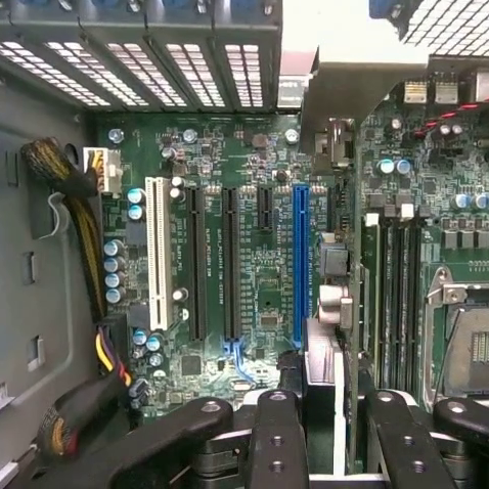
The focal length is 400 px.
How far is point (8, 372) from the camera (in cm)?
16.2
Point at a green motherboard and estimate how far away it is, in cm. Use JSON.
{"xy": [249, 150], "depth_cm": 23.5}
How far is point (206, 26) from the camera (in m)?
0.125
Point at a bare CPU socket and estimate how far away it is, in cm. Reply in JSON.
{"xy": [485, 346], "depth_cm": 25.4}
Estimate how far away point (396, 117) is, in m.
0.238
